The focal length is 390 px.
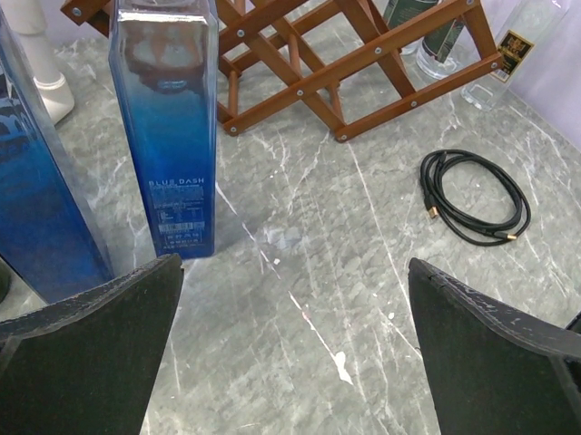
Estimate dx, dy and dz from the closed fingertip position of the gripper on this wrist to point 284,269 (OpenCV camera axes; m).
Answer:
(-0.008, 0.040, 0.294)

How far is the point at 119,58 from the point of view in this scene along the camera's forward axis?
0.221m

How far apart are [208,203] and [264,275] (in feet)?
0.407

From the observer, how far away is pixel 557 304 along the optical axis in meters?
0.480

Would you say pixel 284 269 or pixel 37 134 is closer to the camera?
pixel 37 134

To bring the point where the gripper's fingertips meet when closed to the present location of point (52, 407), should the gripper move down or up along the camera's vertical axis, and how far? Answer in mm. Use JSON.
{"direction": "down", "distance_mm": 19}

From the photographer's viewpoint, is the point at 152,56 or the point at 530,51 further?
the point at 530,51

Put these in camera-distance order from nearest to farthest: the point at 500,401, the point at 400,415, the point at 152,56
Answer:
the point at 500,401, the point at 152,56, the point at 400,415

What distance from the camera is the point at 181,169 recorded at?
304 millimetres

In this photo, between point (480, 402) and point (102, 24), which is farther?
point (102, 24)

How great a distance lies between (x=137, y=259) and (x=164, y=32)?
270mm

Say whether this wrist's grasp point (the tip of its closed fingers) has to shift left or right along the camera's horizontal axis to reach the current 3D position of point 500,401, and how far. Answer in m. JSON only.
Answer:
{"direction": "right", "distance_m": 0.040}

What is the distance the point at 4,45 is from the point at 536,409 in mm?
253

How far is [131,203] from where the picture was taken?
1.495ft

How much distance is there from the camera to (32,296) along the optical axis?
0.384 m

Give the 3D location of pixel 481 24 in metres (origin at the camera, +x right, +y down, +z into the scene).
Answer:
(0.216, -0.218, 0.429)

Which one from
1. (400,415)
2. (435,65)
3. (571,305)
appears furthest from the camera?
(435,65)

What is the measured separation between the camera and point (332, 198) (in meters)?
0.510

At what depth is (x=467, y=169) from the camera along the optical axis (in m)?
0.585

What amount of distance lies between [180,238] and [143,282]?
10.94 inches

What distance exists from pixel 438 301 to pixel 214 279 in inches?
13.33

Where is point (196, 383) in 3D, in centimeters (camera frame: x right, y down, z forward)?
(-8.7, 15.4, 36.5)

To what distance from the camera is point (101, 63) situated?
57.0 centimetres

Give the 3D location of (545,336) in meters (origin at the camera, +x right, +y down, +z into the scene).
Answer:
(0.050, 0.024, 0.074)

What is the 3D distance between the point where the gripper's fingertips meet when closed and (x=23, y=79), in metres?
0.186

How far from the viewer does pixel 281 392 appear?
1.224 feet

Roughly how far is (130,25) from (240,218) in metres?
0.282
